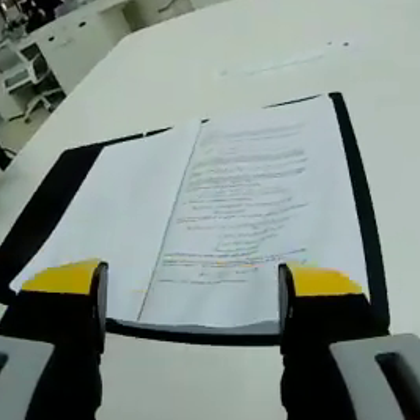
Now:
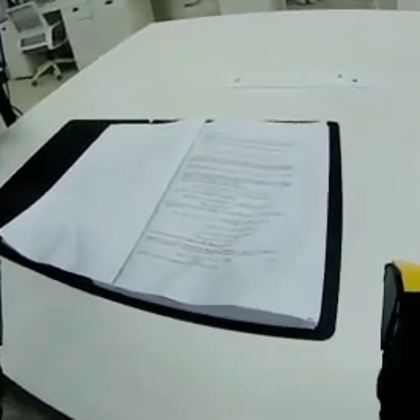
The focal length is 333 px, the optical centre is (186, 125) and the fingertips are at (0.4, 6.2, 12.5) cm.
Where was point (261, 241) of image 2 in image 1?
[288, 240]
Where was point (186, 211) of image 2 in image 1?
[200, 224]
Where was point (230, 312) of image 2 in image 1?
[271, 326]
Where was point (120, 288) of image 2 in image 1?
[146, 324]
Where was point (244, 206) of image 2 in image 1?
[261, 205]
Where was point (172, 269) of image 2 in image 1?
[198, 292]
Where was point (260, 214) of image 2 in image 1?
[280, 210]
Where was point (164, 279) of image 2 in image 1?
[192, 304]
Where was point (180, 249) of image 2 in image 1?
[202, 268]
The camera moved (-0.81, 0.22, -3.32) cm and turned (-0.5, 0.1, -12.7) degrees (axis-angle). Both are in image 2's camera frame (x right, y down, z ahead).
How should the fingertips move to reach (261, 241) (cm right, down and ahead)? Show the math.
In image 1: (288, 240)
Lens distortion: too large to triangulate
Depth ≈ 29.4 cm
Right of the camera ≈ 7.1 cm
Down from the camera ≈ 10.9 cm
From the fingertips = (right, down, depth) − fingertips = (7.1, 10.9, 29.4) − (0.4, 6.2, 12.5) = (6.7, 4.7, 16.9) cm
Would closing now pinch that exact spot? no
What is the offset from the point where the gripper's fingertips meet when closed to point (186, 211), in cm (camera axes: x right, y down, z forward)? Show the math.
In image 1: (200, 224)
Lens distortion: too large to triangulate
Depth ≈ 35.2 cm
Right of the camera ≈ 0.0 cm
Down from the camera ≈ 9.3 cm
From the fingertips = (right, down, depth) − fingertips = (0.0, 9.3, 35.2) − (0.4, 6.2, 12.5) = (-0.4, 3.1, 22.7) cm
Would closing now pinch that exact spot? no
